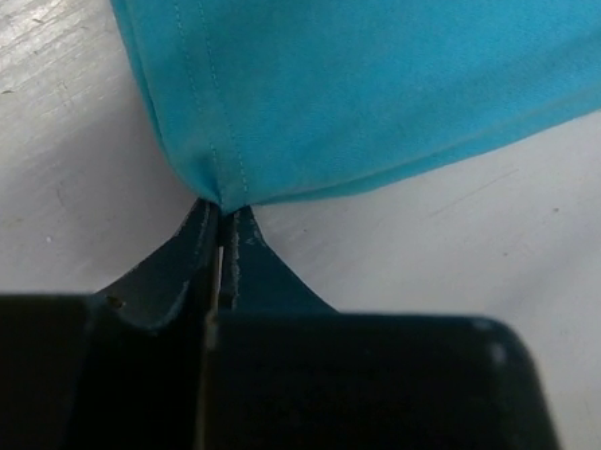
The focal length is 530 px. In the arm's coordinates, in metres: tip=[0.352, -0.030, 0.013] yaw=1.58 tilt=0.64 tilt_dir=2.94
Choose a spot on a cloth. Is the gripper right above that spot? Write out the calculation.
Cloth: at (359, 6)
Spot straight below the gripper: (225, 203)
Offset right in the image ≈ 0.037 m
Offset up in the image ≈ 0.056 m
Image right, in the arm's axes = (cos(yaw), sin(yaw)) = (cos(1.58), sin(1.58)) = (-0.009, 1.000)
Image up, in the arm's axes = (-sin(yaw), cos(yaw)) = (-1.000, -0.009)
Move = offset right × image right + offset up × image up = 0.037 × (-0.009, 1.000) + 0.056 × (-1.000, -0.009) = (-0.056, 0.036) m
Goal = tip + move = (0.352, -0.030) + (-0.056, 0.036) = (0.296, 0.006) m
Distance to move = √((-0.056)² + 0.036²) = 0.067 m
Lined up (within 0.02 m)? 0.067 ≥ 0.02, so no
